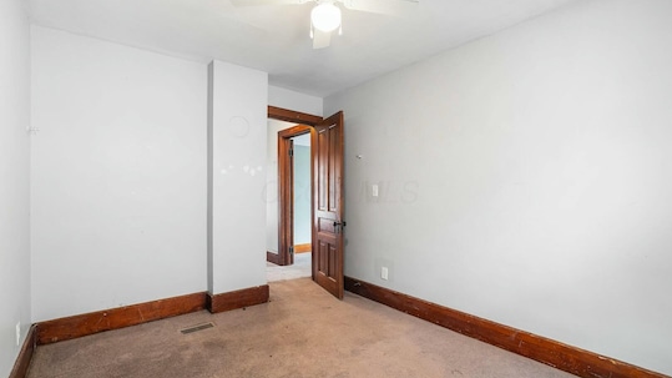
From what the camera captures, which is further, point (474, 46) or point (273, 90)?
point (273, 90)

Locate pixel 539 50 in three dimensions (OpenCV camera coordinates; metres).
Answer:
(1.50, -1.02, 2.34)

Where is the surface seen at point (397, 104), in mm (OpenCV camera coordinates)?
(654, -905, 3406)

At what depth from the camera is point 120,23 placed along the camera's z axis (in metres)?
2.50

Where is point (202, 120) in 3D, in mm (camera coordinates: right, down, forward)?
(-1378, -707, 3311)

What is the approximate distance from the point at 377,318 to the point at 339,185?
149 cm

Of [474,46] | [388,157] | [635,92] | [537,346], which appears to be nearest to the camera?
[635,92]

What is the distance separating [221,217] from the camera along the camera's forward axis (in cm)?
325

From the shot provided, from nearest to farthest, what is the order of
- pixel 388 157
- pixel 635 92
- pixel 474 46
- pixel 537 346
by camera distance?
pixel 635 92 → pixel 537 346 → pixel 474 46 → pixel 388 157

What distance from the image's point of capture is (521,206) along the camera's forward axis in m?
2.43

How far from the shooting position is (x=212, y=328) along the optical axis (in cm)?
281

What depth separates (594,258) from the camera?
2.07 m

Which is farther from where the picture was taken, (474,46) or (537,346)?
(474,46)

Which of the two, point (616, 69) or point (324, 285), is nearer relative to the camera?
point (616, 69)

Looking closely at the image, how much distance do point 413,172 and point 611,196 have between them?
1577mm

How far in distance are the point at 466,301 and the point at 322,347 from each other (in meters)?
1.30

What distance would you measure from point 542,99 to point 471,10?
822 millimetres

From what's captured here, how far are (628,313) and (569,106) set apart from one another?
4.51 feet

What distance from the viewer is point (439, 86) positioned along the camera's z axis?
118 inches

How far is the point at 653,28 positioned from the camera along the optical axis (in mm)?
1870

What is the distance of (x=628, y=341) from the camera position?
1941 millimetres

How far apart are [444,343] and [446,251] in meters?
0.78

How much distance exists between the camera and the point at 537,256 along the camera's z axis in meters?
2.33
